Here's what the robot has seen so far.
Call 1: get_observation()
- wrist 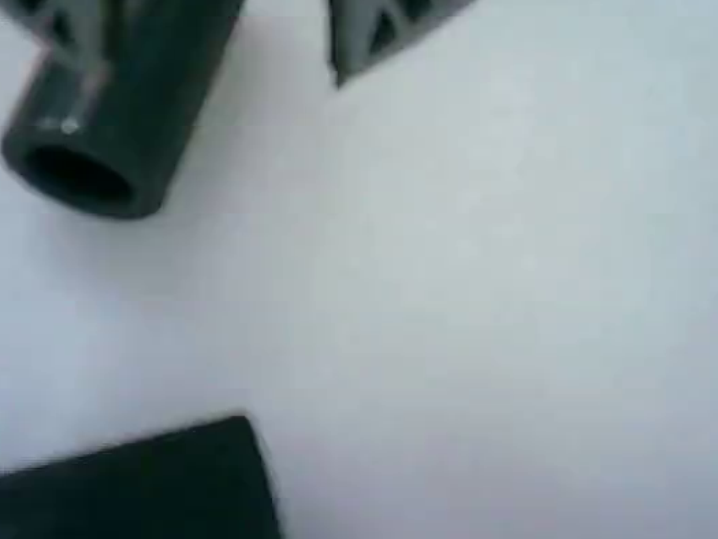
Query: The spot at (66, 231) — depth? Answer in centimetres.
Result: It's roughly 17.6cm from the lens.
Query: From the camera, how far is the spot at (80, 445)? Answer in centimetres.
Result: About 20.5cm.
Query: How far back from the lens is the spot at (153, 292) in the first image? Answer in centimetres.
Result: Looks like 18.2cm.
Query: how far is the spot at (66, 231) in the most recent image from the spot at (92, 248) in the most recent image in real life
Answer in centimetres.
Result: Estimated: 0.8cm.
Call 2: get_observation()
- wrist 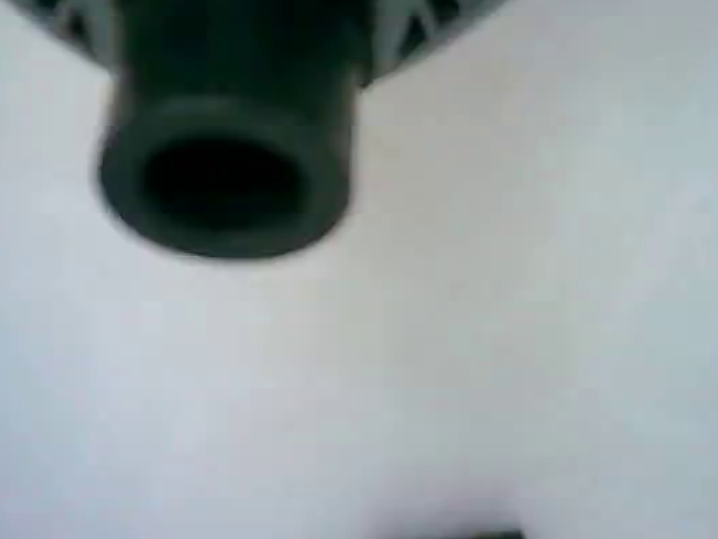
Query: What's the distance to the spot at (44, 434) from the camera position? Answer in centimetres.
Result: 23.4cm or so.
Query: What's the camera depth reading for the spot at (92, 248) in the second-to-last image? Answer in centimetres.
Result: Maybe 17.7cm.
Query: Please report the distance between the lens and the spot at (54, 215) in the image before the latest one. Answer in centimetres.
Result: Close to 17.4cm.
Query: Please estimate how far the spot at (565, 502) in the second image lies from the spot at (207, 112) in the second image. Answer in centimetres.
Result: roughly 20.8cm
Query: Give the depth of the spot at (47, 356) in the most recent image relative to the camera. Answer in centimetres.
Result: Roughly 24.6cm from the viewpoint.
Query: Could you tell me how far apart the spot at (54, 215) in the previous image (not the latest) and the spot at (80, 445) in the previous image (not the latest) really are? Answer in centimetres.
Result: Just about 7.9cm.
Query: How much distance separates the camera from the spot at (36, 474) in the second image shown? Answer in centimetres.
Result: Estimated at 22.8cm.
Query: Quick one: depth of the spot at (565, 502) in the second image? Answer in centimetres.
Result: Its depth is about 21.8cm.
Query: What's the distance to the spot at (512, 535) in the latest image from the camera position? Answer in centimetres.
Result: Depth: 21.4cm.
